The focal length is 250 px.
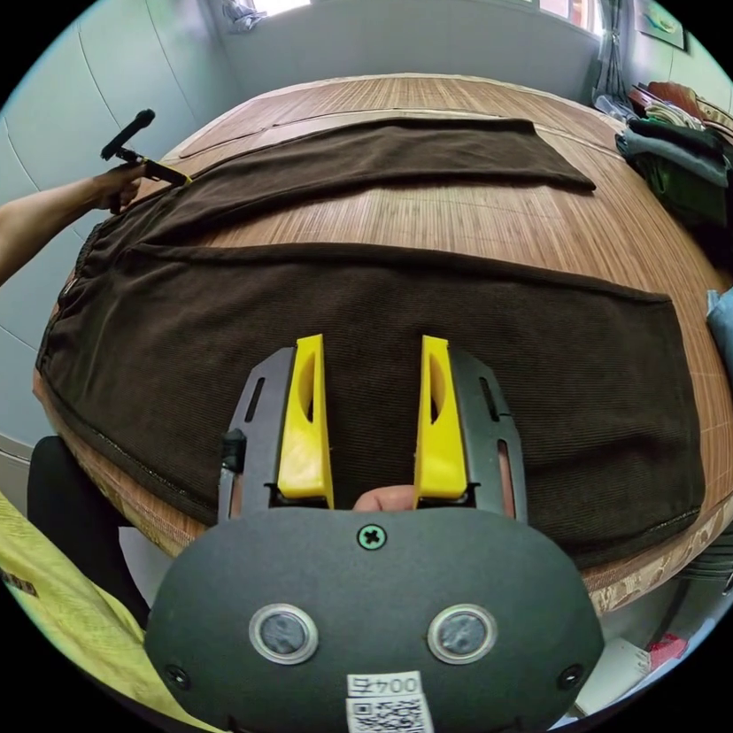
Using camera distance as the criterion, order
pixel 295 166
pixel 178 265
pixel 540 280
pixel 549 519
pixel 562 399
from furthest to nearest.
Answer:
pixel 295 166 → pixel 178 265 → pixel 540 280 → pixel 562 399 → pixel 549 519

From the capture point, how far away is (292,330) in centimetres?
21.2

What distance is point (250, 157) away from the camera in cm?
38.6

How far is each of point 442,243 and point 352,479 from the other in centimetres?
24.6

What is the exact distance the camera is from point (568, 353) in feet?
0.59

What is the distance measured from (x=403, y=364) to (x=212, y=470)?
18.7 cm

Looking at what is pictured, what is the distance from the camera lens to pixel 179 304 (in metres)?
0.24

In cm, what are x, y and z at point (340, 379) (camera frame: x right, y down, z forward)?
(-2.0, 1.0, 19.3)

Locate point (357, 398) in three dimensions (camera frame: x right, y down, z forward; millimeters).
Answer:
(-7, 25, 187)

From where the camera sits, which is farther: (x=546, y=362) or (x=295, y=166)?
(x=295, y=166)

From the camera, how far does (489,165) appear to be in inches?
11.46

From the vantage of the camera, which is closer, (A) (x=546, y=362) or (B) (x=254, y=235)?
(A) (x=546, y=362)

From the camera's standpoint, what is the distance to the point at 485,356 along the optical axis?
18.8cm

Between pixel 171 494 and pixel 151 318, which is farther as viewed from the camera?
pixel 151 318

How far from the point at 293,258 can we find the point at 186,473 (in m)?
0.24

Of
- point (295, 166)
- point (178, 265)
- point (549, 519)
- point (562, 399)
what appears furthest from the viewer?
point (295, 166)

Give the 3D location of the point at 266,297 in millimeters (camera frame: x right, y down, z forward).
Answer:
(-101, -67, 229)

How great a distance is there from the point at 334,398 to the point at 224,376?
107 millimetres

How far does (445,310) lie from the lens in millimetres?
206

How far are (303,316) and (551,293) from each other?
0.25m

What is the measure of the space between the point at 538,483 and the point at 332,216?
0.35 metres

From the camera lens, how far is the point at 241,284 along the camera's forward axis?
24.0 centimetres

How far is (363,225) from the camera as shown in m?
0.26
